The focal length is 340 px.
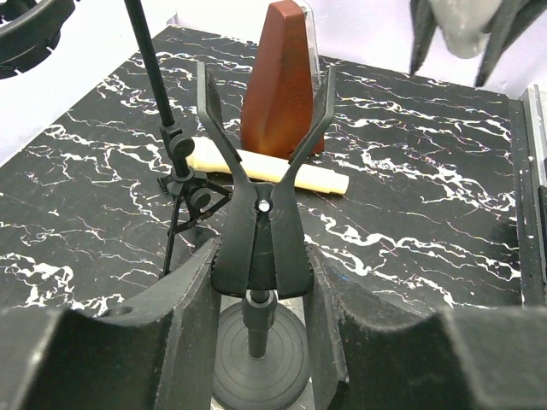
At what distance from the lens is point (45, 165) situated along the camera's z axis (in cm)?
48.5

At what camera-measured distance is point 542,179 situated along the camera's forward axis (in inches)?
19.20

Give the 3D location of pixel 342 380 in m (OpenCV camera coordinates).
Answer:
(0.015, 0.035, 0.068)

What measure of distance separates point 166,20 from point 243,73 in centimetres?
27.0

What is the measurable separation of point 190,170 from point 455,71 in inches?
21.68

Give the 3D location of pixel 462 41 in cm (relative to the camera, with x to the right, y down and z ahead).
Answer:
(11.4, -9.7, 19.3)

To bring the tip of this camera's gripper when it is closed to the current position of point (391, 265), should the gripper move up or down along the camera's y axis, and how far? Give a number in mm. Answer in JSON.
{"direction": "down", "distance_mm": 50}

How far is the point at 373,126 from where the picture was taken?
0.543 m

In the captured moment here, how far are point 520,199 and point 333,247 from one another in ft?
0.929

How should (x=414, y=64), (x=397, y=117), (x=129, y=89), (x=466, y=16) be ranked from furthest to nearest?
(x=129, y=89) > (x=397, y=117) > (x=414, y=64) > (x=466, y=16)

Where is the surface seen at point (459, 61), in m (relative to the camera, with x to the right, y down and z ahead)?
(0.350, -0.266, 0.603)

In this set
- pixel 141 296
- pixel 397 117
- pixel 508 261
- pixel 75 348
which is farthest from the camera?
pixel 397 117

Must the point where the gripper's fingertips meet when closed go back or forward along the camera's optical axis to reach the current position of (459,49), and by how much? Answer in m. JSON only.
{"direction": "forward", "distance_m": 0.051}

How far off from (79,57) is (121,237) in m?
0.357

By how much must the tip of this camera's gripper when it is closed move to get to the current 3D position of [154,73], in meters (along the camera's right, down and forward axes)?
(-0.082, -0.119, 0.099)

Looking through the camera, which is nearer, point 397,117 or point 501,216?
point 501,216

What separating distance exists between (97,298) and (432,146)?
0.508m

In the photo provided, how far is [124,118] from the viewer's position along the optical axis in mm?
550

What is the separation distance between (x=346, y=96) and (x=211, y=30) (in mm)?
375

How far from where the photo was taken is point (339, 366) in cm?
6.9

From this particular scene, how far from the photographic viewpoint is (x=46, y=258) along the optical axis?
39.6 centimetres

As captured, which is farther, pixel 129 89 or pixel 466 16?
pixel 129 89

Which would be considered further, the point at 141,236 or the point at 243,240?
the point at 141,236

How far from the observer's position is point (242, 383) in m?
0.319

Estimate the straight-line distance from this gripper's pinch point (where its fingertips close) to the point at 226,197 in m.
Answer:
0.244

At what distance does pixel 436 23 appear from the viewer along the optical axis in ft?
0.642

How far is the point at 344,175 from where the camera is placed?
0.446 m
